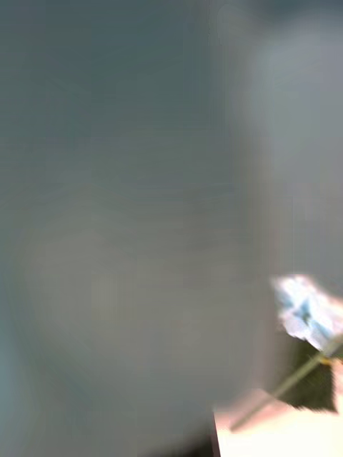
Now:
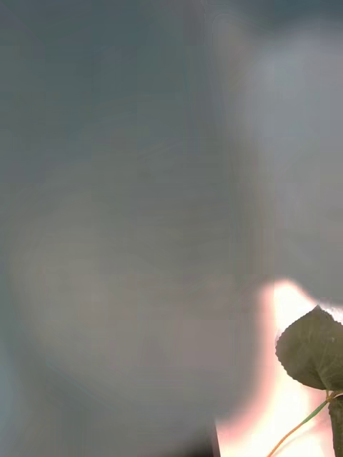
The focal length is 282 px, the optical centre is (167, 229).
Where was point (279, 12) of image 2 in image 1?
out of view
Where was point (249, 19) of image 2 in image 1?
out of view
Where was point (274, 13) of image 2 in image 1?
out of view
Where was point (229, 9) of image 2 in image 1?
out of view
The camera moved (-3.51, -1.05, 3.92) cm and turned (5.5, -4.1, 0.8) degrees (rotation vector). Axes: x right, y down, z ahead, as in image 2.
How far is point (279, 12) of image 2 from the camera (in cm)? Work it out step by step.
Same point in image 1: out of view, so can't triangulate
Depth ≈ 44.2 cm
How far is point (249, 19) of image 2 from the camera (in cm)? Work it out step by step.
Same point in image 1: out of view, so can't triangulate
Depth ≈ 43.9 cm
